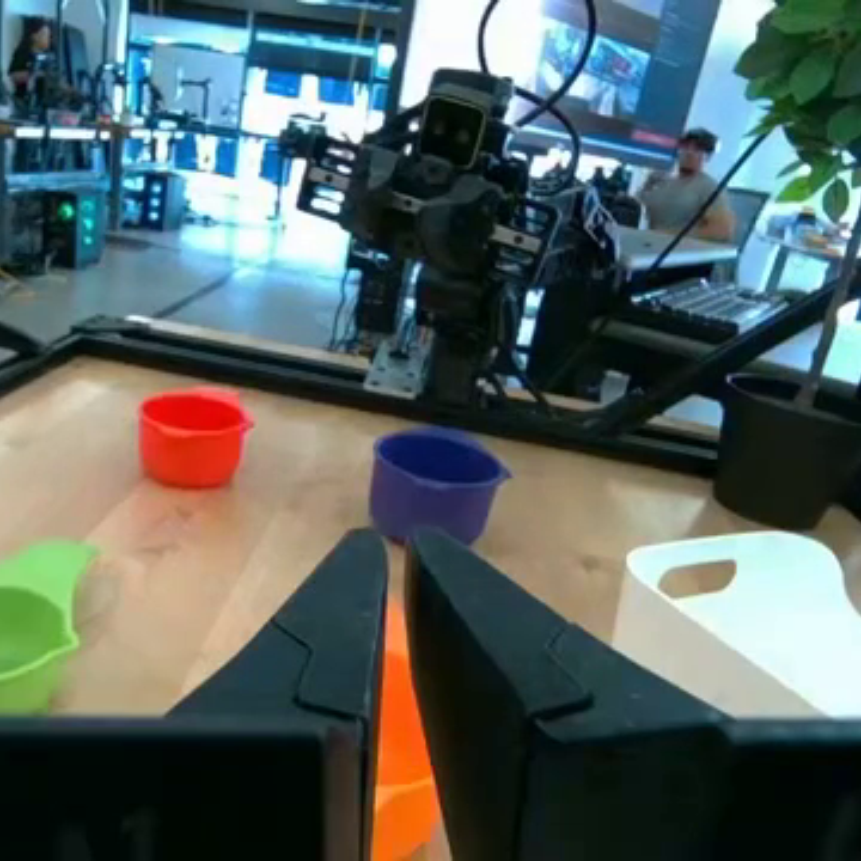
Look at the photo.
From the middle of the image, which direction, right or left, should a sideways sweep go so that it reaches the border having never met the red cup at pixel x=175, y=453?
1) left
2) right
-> 2) right
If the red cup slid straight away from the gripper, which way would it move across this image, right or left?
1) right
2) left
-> 2) left
